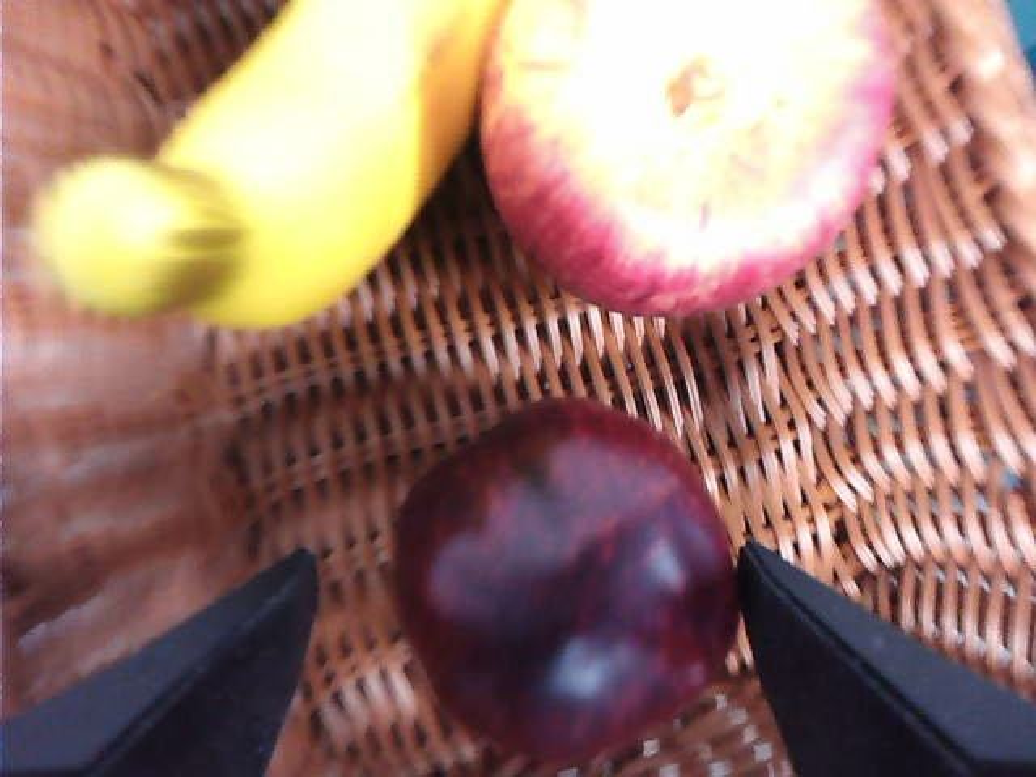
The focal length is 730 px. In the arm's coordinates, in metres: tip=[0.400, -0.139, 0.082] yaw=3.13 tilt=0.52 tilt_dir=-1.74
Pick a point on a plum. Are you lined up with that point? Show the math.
Plum: pixel (567, 580)
Spot straight below the gripper: (535, 566)
Offset right in the picture ≈ 0.003 m
Offset up in the picture ≈ -0.001 m
Picture right, in the arm's axes = (cos(yaw), sin(yaw)) = (cos(3.13), sin(3.13)) = (-1.000, 0.012)
Picture up, in the arm's axes = (-sin(yaw), cos(yaw)) = (-0.012, -1.000)
Move = offset right * picture right + offset up * picture up = 0.003 * (-1.000, 0.012) + (-0.001) * (-0.012, -1.000) = (-0.003, 0.001) m
New position = tip + move = (0.400, -0.139) + (-0.003, 0.001) = (0.397, -0.138) m
Distance to move = sqrt((-0.003)^2 + 0.001^2) = 0.003 m
Lined up (within 0.02 m)? 0.003 < 0.02, so yes
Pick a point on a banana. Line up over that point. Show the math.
Banana: pixel (258, 180)
Spot straight below the gripper: (535, 566)
Offset right in the picture ≈ -0.040 m
Offset up in the picture ≈ 0.055 m
Picture right, in the arm's axes = (cos(yaw), sin(yaw)) = (cos(3.13), sin(3.13)) = (-1.000, 0.012)
Picture up, in the arm's axes = (-sin(yaw), cos(yaw)) = (-0.012, -1.000)
Move = offset right * picture right + offset up * picture up = -0.040 * (-1.000, 0.012) + 0.055 * (-0.012, -1.000) = (0.039, -0.055) m
New position = tip + move = (0.400, -0.139) + (0.039, -0.055) = (0.439, -0.194) m
Distance to move = sqrt(0.039^2 + (-0.055)^2) = 0.067 m
Lined up before moving (within 0.02 m)? 0.067 >= 0.02, so no
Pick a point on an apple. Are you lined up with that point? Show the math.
Apple: pixel (690, 148)
Spot straight below the gripper: (535, 566)
Offset right in the picture ≈ 0.022 m
Offset up in the picture ≈ 0.064 m
Picture right, in the arm's axes = (cos(yaw), sin(yaw)) = (cos(3.13), sin(3.13)) = (-1.000, 0.012)
Picture up, in the arm's axes = (-sin(yaw), cos(yaw)) = (-0.012, -1.000)
Move = offset right * picture right + offset up * picture up = 0.022 * (-1.000, 0.012) + 0.064 * (-0.012, -1.000) = (-0.023, -0.064) m
New position = tip + move = (0.400, -0.139) + (-0.023, -0.064) = (0.377, -0.203) m
Distance to move = sqrt((-0.023)^2 + (-0.064)^2) = 0.068 m
Lined up (within 0.02 m)? 0.068 >= 0.02, so no
